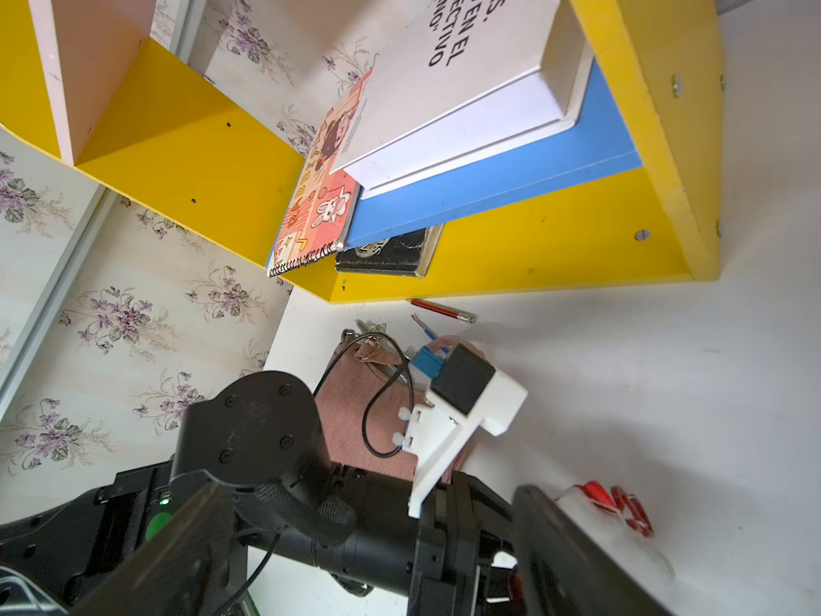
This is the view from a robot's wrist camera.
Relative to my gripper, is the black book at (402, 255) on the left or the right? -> Right.
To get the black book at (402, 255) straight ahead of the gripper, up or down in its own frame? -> Down.
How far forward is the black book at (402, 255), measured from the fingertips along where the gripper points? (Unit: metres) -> Approximately 0.394 metres.
